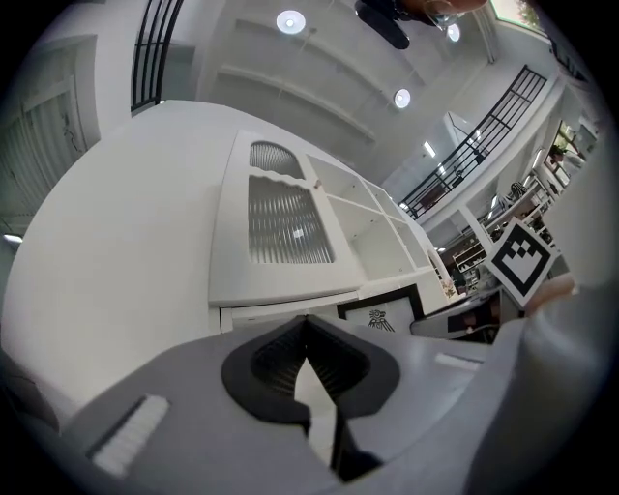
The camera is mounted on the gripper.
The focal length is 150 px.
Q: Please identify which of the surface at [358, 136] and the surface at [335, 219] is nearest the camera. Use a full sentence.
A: The surface at [358, 136] and the surface at [335, 219] differ in depth, and the closer of them is the surface at [335, 219].
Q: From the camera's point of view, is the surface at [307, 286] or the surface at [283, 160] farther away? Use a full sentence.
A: Of the surface at [283, 160] and the surface at [307, 286], the more remote from the camera is the surface at [283, 160].
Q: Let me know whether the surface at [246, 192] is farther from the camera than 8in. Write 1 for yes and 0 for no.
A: 1
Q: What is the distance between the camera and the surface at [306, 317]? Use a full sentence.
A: The depth of the surface at [306, 317] is 4.0in.
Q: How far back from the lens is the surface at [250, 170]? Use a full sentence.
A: From where the picture was taken, the surface at [250, 170] is about 13.4in away.
